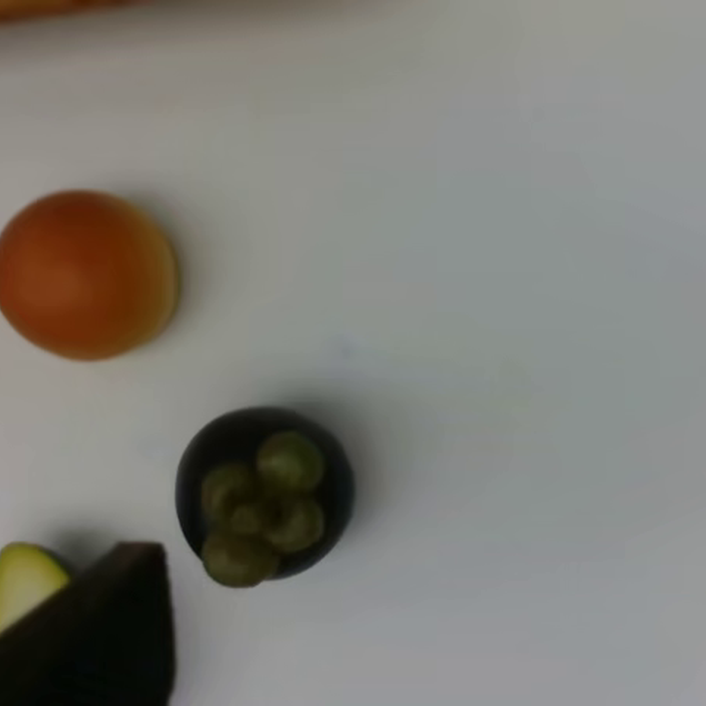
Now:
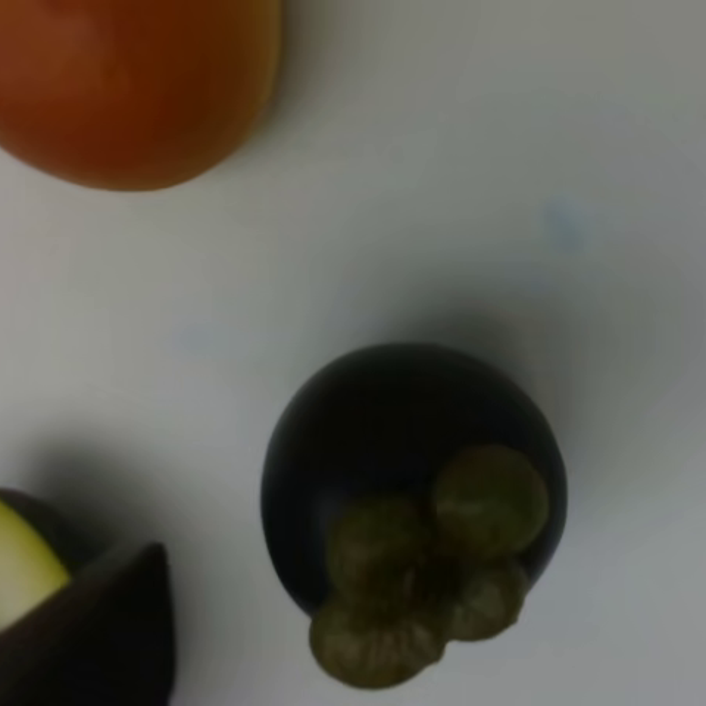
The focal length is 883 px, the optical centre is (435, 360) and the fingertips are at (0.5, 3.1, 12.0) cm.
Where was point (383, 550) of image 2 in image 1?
[231, 486]
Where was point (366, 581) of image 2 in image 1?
[225, 506]
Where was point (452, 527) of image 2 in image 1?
[267, 474]
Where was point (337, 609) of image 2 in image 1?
[213, 535]
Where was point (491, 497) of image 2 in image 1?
[285, 454]
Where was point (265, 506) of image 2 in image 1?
[177, 504]
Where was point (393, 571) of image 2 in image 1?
[240, 501]
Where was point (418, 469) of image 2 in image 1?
[250, 451]
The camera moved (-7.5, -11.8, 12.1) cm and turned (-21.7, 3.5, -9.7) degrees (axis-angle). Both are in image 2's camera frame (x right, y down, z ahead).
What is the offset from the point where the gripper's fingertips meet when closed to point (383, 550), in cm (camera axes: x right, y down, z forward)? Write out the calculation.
In image 1: (231, 486)
Lens distortion: small
Corrected for the turn = (231, 486) rotated by (21.7, -3.5, 9.7) degrees = (177, 104)
Disparity in y = 104 − 550 = -446 px
Pixels from centre = 104 − 360 = -256 px
Depth = (focal length × move down − pixels from centre × move ahead) ÷ disparity = (883 × (-11.8) − (-256) × 12.1) ÷ (-446) = (-10419.4 − (-3097.6)) ÷ (-446) = -7321.8 ÷ (-446) = 16.4 cm
Right of the camera = (x − centre x) × depth ÷ focal length = (383 − 435) × 16.4 ÷ 883 = -1.0 cm
Down from the camera = (y − centre y) × depth ÷ focal length = (550 − 360) × 16.4 ÷ 883 = 3.5 cm
From the fingertips = (right, down, depth) − fingertips = (-1.0, 3.5, 16.4) − (0.5, 3.1, 12.0) = (-1.5, 0.4, 4.4) cm
Between the fingers? no
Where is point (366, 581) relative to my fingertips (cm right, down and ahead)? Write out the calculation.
In image 1: (225, 506)
Lens distortion: small
Corrected for the turn = (225, 506) rotated by (21.7, -3.5, 9.7) degrees = (169, 124)
Disparity in y = 124 − 581 = -457 px
Pixels from centre = 124 − 360 = -236 px
Depth = (focal length × move down − pixels from centre × move ahead) ÷ disparity = (883 × (-11.8) − (-236) × 12.1) ÷ (-457) = (-10419.4 − (-2855.6)) ÷ (-457) = -7563.8 ÷ (-457) = 16.6 cm
Right of the camera = (x − centre x) × depth ÷ focal length = (366 − 435) × 16.6 ÷ 883 = -1.3 cm
Down from the camera = (y − centre y) × depth ÷ focal length = (581 − 360) × 16.6 ÷ 883 = 4.2 cm
From the fingertips = (right, down, depth) − fingertips = (-1.3, 4.2, 16.6) − (0.5, 3.1, 12.0) = (-1.8, 1.1, 4.6) cm
Between the fingers? no
